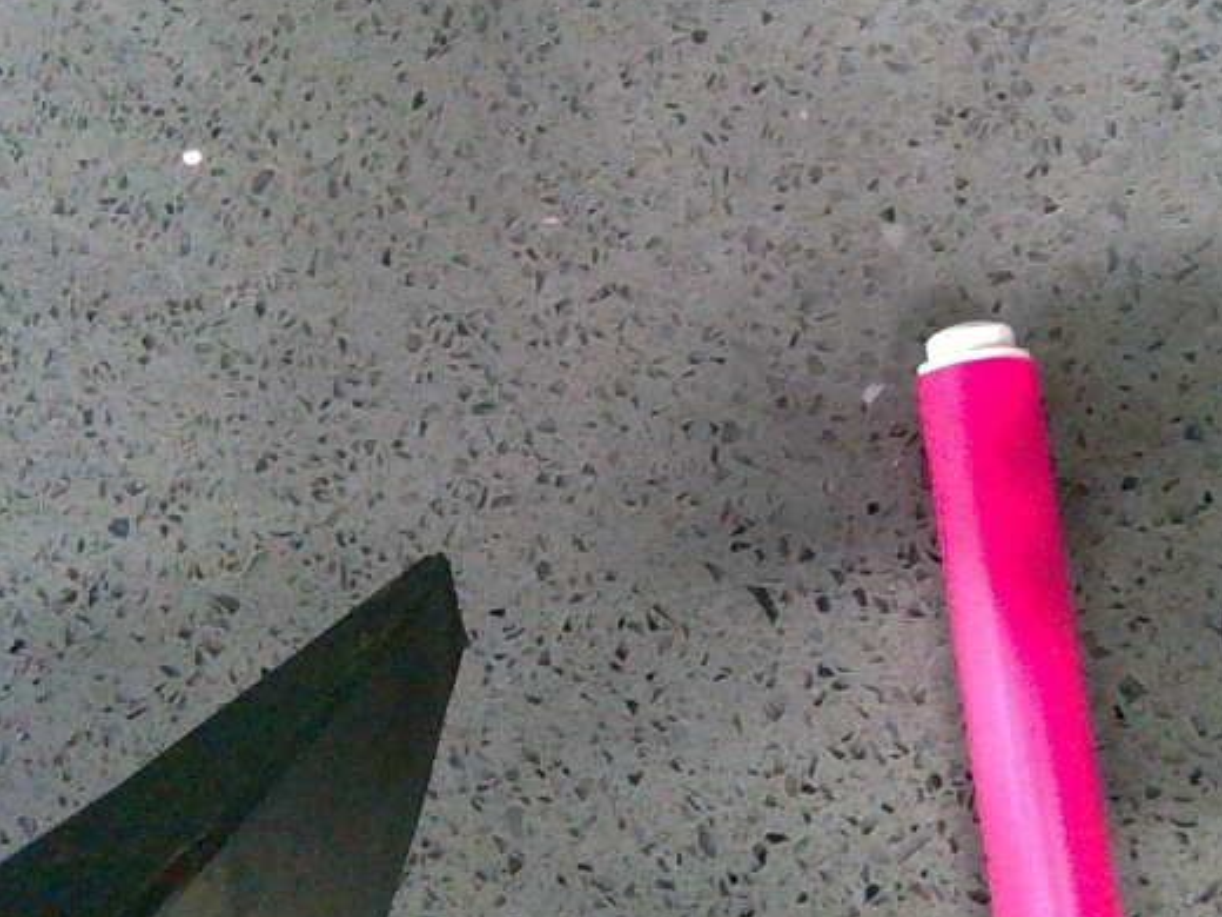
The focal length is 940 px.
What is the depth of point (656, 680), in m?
0.13
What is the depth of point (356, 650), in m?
0.08
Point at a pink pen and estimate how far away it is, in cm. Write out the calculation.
Pixel: (1037, 777)
Edges: (955, 639), (1074, 620)
Span in the image = sqrt((1074 - 955)^2 + (639 - 620)^2) = 121 px
Actual span: about 1.4 cm
Distance from the camera = focal length * actual span / span in the image = 940 * 1.4 / 121 = 10.9 cm
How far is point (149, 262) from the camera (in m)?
0.15
